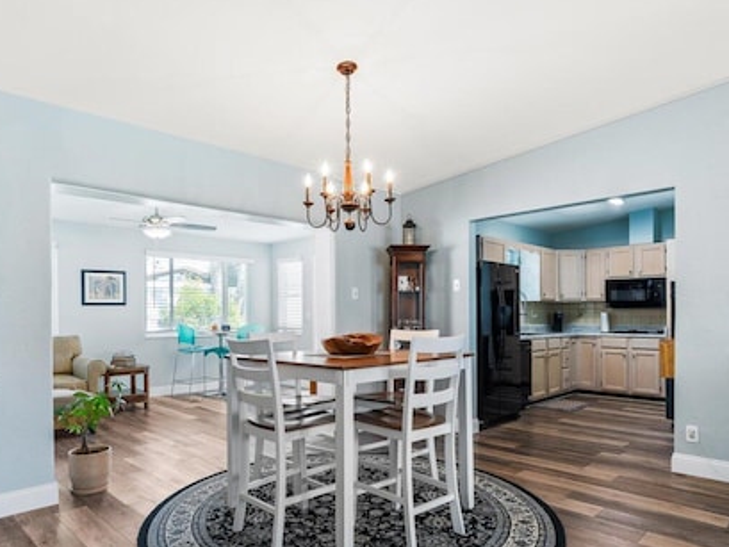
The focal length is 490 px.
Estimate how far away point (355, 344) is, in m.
2.775
